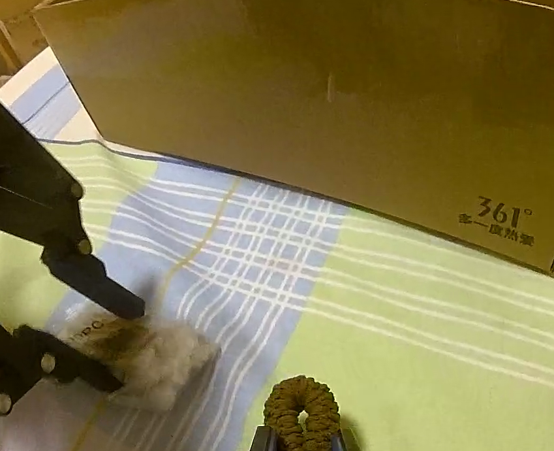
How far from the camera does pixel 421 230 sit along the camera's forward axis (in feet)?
0.79

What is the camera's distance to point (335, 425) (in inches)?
5.37

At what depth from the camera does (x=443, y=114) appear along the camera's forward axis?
18.1 centimetres

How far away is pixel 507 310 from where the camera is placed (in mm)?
200

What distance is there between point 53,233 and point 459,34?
0.18m

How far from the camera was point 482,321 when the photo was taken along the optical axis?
200 millimetres

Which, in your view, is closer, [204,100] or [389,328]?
[389,328]

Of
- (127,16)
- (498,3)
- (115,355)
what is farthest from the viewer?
(127,16)

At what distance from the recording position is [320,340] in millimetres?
214

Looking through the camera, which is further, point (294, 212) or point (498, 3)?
point (294, 212)

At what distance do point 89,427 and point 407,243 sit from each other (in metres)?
0.18

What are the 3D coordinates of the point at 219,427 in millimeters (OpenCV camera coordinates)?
(-25, 85, 194)

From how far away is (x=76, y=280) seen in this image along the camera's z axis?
0.685 feet

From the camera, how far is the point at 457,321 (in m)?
0.20

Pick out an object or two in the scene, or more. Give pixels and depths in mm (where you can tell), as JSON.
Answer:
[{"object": "brown fuzzy hair tie", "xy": [302, 440]}, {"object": "open cardboard box", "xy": [325, 107], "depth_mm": 217}]

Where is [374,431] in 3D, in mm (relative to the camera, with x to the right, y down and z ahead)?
(39, 81, 178)

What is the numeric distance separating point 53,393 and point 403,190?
0.667 feet

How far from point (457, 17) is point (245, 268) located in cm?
16.0
